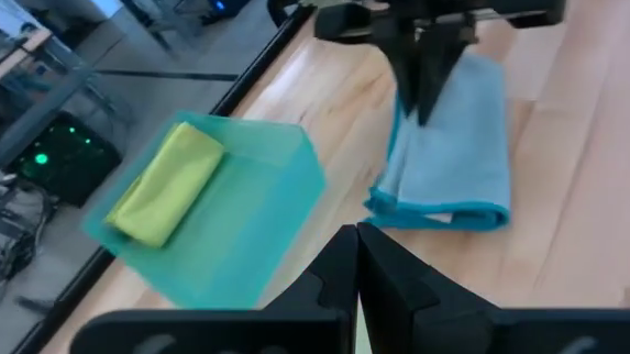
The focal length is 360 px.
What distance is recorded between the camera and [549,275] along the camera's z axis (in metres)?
0.230

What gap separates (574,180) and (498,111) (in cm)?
8.3

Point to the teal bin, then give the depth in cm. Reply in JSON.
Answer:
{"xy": [241, 250], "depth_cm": 29.8}

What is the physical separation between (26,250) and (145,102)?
4.384 feet

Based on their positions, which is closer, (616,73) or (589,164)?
(589,164)

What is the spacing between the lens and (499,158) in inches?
10.97

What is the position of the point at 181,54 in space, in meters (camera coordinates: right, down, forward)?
(-1.202, -1.108, 3.225)

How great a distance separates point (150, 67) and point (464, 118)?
367.3cm

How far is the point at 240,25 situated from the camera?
2.984 metres

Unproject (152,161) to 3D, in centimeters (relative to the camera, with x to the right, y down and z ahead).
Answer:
(-19.9, -2.0, 43.8)

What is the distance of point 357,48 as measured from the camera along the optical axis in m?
0.494

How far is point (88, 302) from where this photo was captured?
0.438 m

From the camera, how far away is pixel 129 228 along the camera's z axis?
0.419 m

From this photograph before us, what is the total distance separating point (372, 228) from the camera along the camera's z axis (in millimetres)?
102

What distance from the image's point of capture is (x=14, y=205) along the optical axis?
248.0cm

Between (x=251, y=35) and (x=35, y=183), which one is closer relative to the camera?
(x=35, y=183)

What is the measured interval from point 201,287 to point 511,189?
30.3 centimetres

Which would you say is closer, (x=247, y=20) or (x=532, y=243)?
(x=532, y=243)
